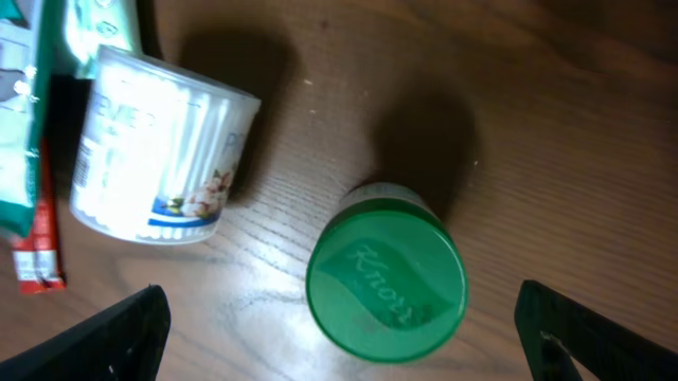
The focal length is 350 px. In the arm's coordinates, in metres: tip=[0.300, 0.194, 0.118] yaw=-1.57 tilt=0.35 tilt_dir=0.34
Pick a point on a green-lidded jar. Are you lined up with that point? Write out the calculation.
Green-lidded jar: pixel (387, 282)
Spot straight below the gripper: (348, 266)
Gap right in the picture ≈ 0.015 m
Gap up in the picture ≈ -0.005 m
Picture right, in the arm's axes = (cos(yaw), sin(yaw)) = (cos(-1.57), sin(-1.57)) = (0.001, -1.000)
Picture up, in the arm's axes = (-sin(yaw), cos(yaw)) = (1.000, 0.001)
Move = gap right × picture right + gap up × picture up = 0.015 × (0.001, -1.000) + (-0.005) × (1.000, 0.001) = (-0.005, -0.015) m
Target = tip + move = (0.300, 0.194) + (-0.005, -0.015) = (0.295, 0.179) m
Length of the move = √((-0.005)² + (-0.015)²) = 0.016 m
Lined up (within 0.02 m)? 0.016 < 0.02, so yes
